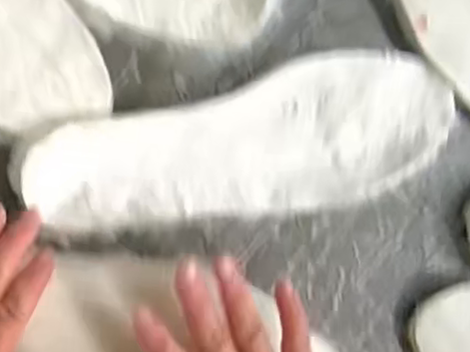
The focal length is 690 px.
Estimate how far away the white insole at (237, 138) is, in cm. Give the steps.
Opposite edges: (25, 206), (454, 97)
Actual size ≈ 27.7 cm
Size in the image = √((454 − 25)² + (206 − 97)²) = 443 px
Distance from the camera = focal length × actual size ÷ size in the image = 690 × 27.7 ÷ 443 = 43.1 cm
